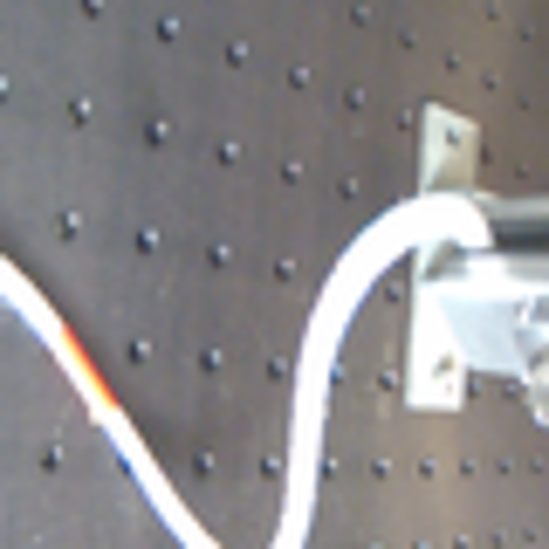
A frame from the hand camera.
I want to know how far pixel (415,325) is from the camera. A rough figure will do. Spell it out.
Twenty-seven centimetres.

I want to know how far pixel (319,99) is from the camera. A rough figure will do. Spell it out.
Twenty-four centimetres.

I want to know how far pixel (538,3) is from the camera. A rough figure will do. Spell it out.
Thirty-one centimetres.

